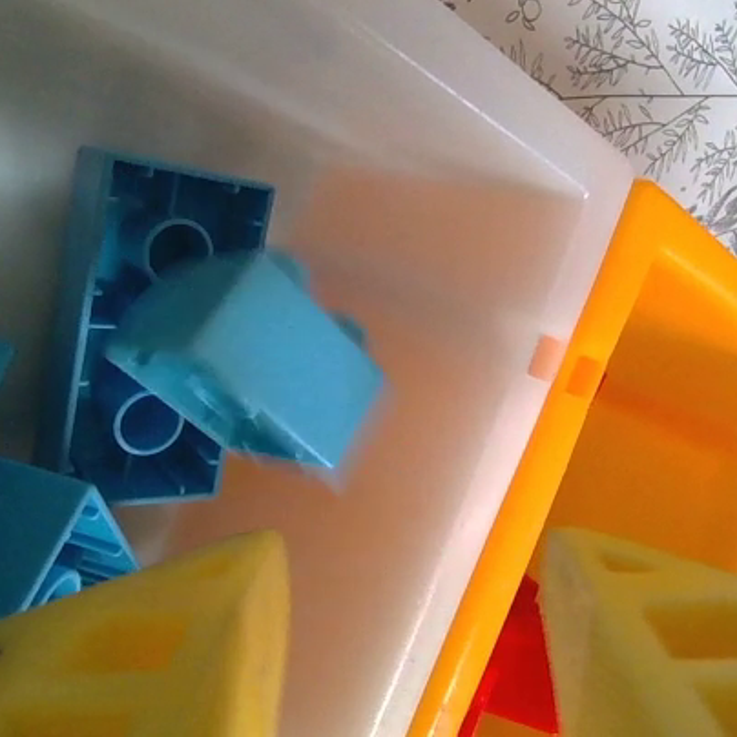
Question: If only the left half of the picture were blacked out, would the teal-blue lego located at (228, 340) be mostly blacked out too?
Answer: yes

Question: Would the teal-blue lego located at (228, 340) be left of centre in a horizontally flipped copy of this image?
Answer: no

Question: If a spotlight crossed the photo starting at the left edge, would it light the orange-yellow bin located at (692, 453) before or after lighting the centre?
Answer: after

